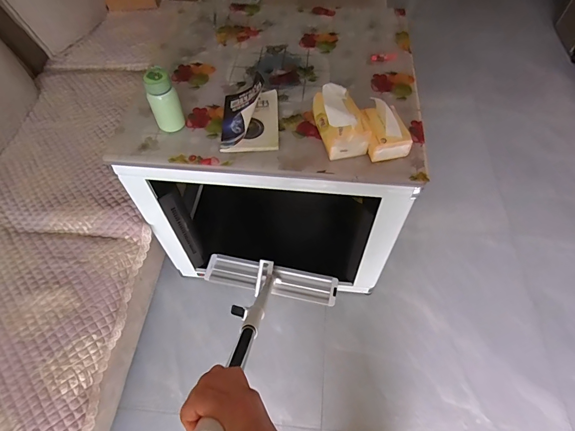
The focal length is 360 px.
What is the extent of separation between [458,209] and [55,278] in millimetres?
1564

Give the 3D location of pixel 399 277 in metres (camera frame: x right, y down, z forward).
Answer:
(0.441, 0.246, 1.423)

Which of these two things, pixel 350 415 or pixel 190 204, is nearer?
pixel 350 415

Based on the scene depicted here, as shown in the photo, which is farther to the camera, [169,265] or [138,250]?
[169,265]

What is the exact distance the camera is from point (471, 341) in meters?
1.325

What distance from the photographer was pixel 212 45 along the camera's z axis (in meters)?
1.167

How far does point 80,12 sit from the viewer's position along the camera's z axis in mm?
1752

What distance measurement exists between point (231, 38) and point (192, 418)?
117.2 centimetres

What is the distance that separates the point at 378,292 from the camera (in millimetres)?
1392

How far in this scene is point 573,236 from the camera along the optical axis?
5.143 ft

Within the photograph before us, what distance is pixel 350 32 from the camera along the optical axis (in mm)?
1207

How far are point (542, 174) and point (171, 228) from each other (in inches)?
71.66

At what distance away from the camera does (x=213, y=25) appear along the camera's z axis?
48.41 inches

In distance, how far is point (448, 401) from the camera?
47.92 inches

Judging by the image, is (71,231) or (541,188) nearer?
(71,231)

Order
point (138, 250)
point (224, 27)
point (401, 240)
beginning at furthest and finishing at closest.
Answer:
1. point (401, 240)
2. point (224, 27)
3. point (138, 250)

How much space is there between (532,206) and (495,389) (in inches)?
35.14

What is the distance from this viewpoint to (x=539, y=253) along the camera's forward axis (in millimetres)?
1537

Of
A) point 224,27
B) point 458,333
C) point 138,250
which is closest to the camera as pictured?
point 138,250

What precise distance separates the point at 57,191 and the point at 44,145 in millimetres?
253

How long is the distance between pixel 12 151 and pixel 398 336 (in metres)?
1.559

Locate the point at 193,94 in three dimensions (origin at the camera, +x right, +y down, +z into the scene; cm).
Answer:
(-26.9, -34.9, 103.3)

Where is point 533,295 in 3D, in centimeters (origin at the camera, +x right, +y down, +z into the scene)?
(98.6, 31.9, 144.4)
